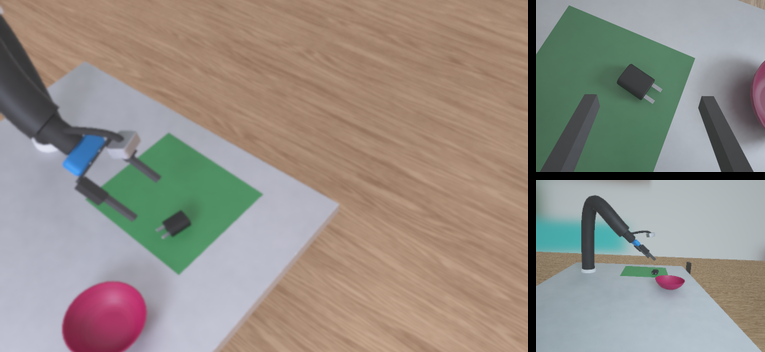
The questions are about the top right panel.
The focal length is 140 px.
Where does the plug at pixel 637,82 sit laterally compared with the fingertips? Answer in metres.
The arm's lateral step to align the jaws with the plug at pixel 637,82 is 0.019 m left.
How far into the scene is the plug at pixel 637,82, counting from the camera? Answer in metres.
The plug at pixel 637,82 lies at roughly 0.219 m from the camera.
